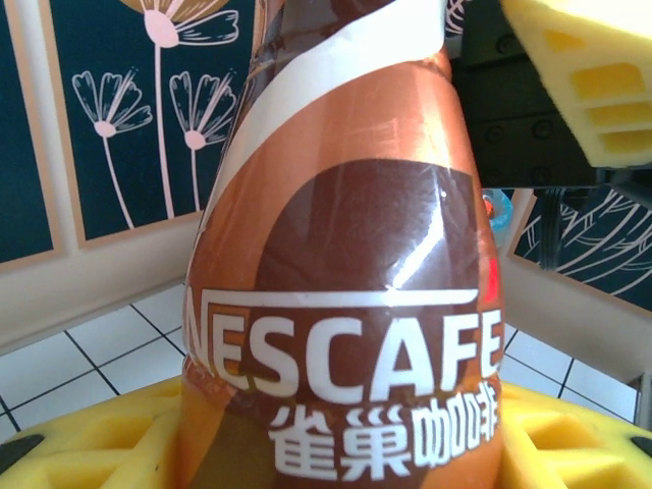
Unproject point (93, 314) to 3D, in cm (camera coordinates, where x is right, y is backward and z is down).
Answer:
(-36.3, -62.9, 10.6)

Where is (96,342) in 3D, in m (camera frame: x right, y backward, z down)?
(-0.330, -0.579, 0.139)

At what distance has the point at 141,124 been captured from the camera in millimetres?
596

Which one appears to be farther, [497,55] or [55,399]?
[55,399]

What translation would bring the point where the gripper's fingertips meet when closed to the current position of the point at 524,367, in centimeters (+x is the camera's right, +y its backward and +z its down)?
(33.5, -57.9, 16.8)

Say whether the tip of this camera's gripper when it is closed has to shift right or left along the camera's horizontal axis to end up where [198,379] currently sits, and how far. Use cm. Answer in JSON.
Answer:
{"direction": "left", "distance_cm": 2.1}

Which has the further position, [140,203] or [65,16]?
[140,203]

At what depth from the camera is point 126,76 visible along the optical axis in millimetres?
552

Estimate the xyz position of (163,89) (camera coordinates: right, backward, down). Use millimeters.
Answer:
(-241, -600, -236)

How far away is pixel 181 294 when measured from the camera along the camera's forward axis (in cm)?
70.5

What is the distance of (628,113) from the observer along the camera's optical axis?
0.269 ft

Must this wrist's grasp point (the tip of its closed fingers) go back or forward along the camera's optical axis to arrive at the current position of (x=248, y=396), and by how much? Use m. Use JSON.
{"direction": "back", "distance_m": 0.039}

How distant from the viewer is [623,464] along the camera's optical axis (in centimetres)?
5.7

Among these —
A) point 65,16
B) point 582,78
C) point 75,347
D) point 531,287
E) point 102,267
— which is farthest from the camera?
point 531,287

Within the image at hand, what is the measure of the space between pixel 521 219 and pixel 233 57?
0.602 metres

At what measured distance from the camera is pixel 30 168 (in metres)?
0.508

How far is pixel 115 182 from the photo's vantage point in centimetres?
60.2

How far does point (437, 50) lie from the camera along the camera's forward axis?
0.065 m

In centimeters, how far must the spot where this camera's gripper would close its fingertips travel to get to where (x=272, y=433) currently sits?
4.3

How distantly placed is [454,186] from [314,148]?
0.022 metres

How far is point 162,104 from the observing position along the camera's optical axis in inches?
23.94

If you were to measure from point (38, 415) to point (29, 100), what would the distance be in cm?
37.4

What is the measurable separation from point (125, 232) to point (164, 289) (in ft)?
0.419

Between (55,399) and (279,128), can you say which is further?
(55,399)

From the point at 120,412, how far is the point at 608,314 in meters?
0.854

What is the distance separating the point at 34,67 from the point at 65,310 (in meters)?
0.351

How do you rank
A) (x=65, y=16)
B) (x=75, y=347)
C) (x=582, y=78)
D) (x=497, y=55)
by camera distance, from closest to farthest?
(x=582, y=78) < (x=497, y=55) < (x=65, y=16) < (x=75, y=347)
